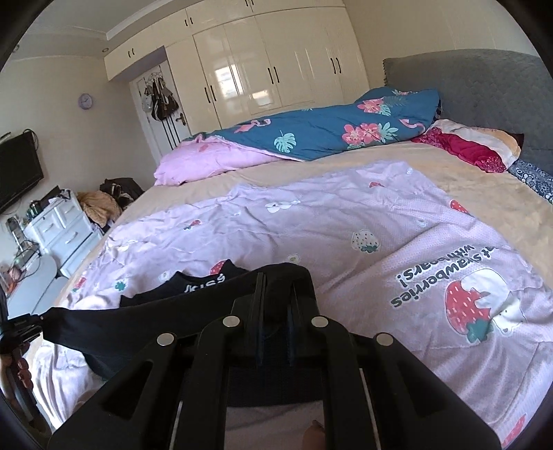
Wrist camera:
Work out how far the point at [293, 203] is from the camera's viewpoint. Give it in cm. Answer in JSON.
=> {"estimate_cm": 57.2}
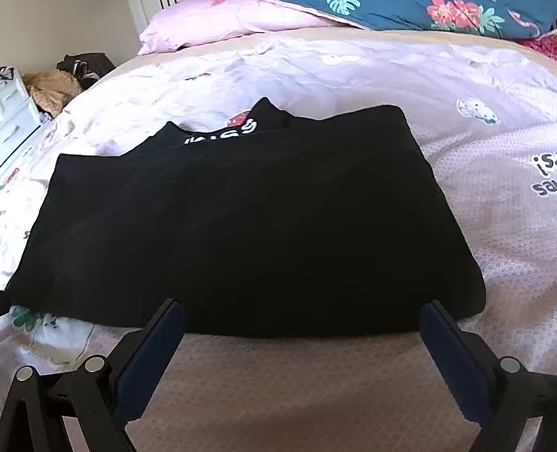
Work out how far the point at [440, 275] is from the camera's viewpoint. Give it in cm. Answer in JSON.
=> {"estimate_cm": 14.0}
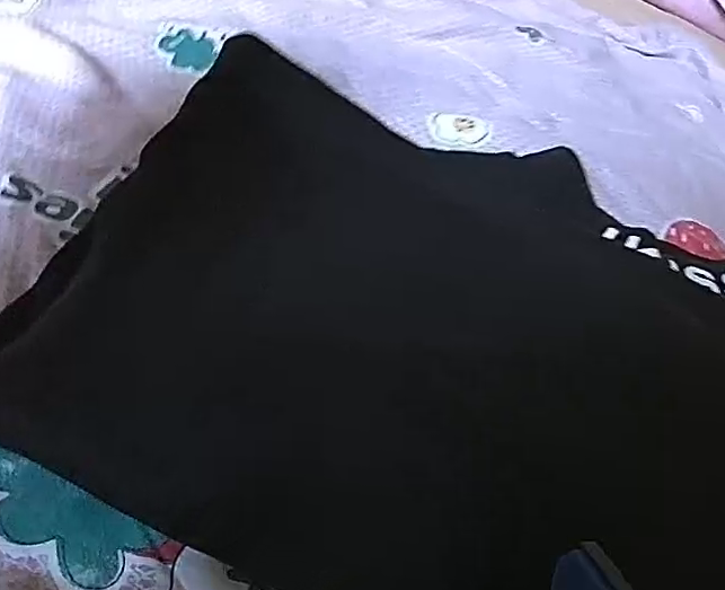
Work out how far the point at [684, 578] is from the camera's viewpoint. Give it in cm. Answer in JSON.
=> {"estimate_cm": 17.7}
